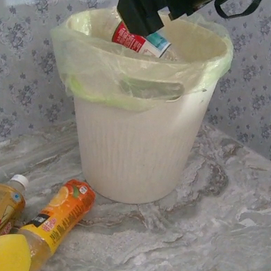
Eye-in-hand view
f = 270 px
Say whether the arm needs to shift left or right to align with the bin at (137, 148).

Left.

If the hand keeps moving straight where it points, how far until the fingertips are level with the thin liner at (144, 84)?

28cm.

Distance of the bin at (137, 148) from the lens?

44cm.

